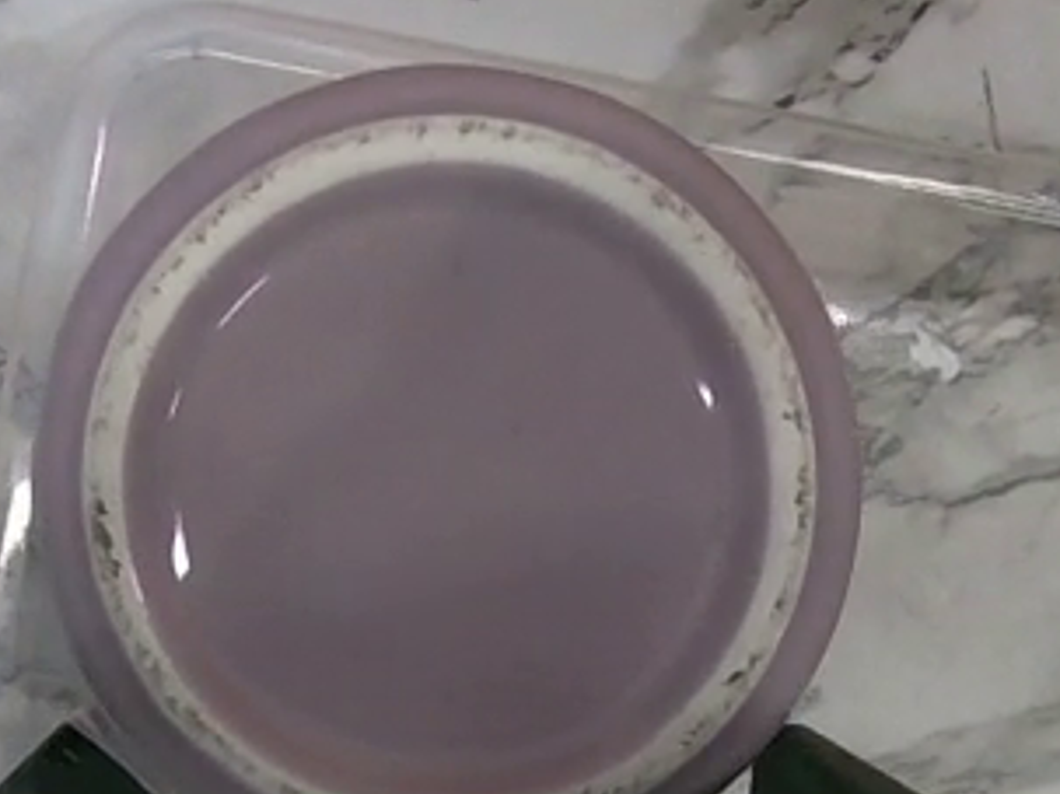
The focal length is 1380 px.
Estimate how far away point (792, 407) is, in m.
0.130
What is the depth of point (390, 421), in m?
0.133
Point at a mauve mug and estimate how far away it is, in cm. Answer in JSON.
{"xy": [449, 442], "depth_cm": 13.3}
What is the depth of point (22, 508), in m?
0.218
